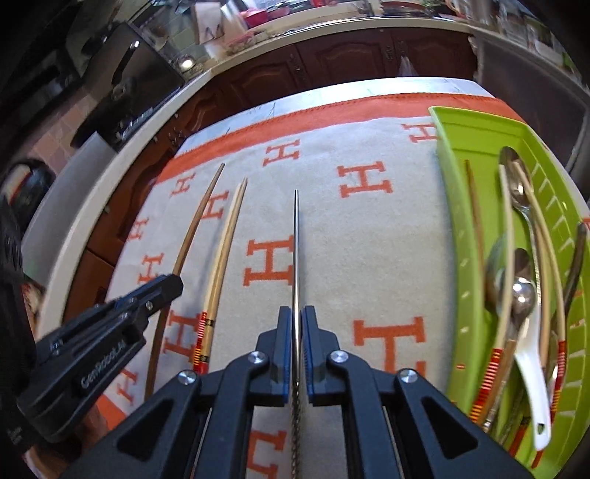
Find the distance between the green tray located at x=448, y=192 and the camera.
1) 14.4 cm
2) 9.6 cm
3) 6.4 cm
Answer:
1) 14.4 cm
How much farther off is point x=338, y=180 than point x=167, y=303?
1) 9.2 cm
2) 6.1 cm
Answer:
2) 6.1 cm
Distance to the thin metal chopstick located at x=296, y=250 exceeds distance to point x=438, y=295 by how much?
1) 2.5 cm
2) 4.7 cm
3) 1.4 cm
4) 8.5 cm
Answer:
2) 4.7 cm
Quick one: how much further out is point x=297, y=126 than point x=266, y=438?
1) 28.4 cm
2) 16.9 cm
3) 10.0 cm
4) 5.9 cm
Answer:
2) 16.9 cm
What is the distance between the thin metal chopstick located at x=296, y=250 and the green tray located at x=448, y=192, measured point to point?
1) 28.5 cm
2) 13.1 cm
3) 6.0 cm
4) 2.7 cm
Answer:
2) 13.1 cm
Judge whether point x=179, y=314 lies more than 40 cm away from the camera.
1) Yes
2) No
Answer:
2) No
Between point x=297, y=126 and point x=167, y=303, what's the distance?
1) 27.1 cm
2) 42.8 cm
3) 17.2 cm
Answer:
1) 27.1 cm
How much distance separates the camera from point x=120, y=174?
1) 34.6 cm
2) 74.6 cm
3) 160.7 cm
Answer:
1) 34.6 cm
